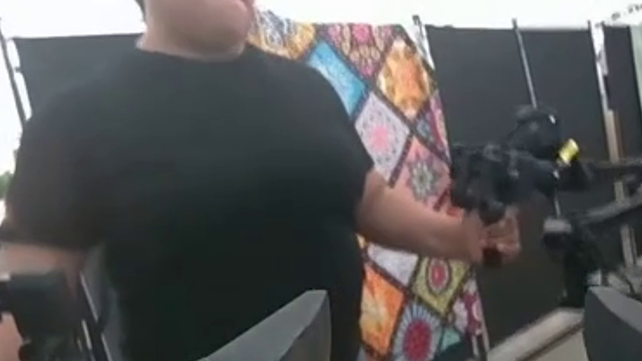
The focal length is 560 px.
Operator: Estimate depth: the surface at column 302, row 105. (Unit: m) Just the number.
Robot: 0.77
Operator: I'd like the distance from the camera to the many-coloured patchwork quilt at column 405, row 103. (Unit: m) Just the number.
Robot: 2.72
Operator: Given the person at column 196, row 193 and the surface at column 559, row 47, return the one closer to the camera.
Robot: person at column 196, row 193
Operator: How far is the surface at column 441, row 26 from where the picture was taken? (Unit: m) Just the number.
Robot: 2.95
Operator: Which of the surface at column 405, row 167 and the surface at column 176, row 25 is at the greater distance from the camera?
Robot: surface at column 405, row 167
Operator: closer to camera: the surface at column 196, row 200 or the surface at column 372, row 56?
Robot: surface at column 196, row 200
Operator: How far apart, point to point, are the surface at column 196, row 200 and the many-coloured patchwork quilt at column 405, row 103? (Unit: m) Just the number.
Robot: 2.16
Operator: Calculate the distance from the surface at column 559, row 47 to the person at column 196, row 193. (Unit: m) Just the number.
Robot: 3.34
